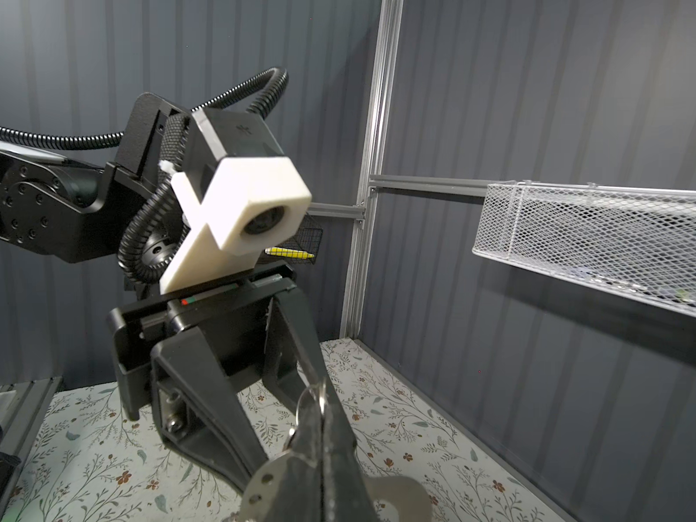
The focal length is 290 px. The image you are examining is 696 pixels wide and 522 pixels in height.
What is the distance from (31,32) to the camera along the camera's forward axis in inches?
17.32

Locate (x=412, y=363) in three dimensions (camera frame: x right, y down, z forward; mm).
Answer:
(164, 252, 792)

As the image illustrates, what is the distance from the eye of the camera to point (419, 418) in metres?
0.64

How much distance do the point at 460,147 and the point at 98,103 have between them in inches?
28.65

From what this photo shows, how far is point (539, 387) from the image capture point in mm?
549

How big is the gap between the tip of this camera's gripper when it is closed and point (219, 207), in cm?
7.5

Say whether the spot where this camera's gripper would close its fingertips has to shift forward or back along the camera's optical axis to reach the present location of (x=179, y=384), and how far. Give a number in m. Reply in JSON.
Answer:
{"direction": "forward", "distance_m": 0.022}

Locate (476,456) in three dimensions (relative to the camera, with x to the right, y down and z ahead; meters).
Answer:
(0.234, 0.338, 0.574)

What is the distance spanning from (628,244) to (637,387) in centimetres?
20.4

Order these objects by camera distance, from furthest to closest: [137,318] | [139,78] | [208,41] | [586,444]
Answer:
[208,41] > [139,78] > [586,444] > [137,318]

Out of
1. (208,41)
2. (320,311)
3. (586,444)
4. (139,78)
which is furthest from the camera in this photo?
(320,311)

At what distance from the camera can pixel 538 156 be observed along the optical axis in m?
0.53

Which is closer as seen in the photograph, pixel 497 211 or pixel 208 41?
pixel 497 211

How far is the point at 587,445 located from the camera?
1.629 feet

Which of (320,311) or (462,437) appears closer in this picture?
(462,437)

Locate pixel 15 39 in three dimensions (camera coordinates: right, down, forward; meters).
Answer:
(-0.554, -0.346, 0.432)

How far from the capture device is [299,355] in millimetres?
150

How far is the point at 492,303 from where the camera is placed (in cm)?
61.2

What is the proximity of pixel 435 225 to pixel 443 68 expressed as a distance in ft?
1.09

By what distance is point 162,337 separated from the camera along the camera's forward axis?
136 mm

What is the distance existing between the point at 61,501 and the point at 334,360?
55.5 centimetres

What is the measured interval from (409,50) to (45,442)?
1063 millimetres

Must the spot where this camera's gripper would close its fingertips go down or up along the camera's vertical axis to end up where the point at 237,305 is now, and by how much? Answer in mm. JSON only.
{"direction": "up", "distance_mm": 27}

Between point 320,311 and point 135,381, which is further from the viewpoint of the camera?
point 320,311

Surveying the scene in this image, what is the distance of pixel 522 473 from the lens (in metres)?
0.57

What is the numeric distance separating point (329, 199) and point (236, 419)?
0.75 m

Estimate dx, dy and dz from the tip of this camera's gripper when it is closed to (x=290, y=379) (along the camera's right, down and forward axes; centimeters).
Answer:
(-2.7, 2.0, 8.6)
